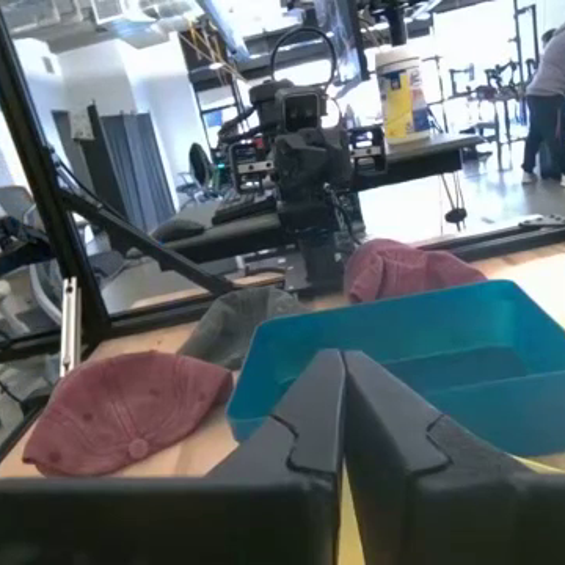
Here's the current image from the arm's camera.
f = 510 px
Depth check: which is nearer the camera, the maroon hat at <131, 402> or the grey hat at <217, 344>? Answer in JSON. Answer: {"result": "maroon hat"}
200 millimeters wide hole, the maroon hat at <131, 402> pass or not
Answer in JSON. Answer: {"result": true}
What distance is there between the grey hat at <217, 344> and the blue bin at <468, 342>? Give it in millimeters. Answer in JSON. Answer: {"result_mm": 283}
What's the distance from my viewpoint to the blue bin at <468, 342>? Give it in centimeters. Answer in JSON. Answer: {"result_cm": 49.4}
